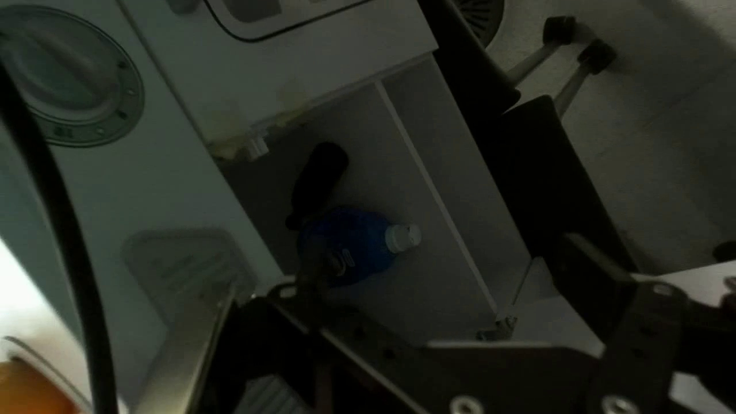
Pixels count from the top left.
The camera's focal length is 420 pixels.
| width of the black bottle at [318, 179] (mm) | 38 |
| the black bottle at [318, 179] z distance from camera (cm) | 41 |
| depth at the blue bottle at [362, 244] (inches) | 15 |
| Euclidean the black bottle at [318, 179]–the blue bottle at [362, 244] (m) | 0.08 |
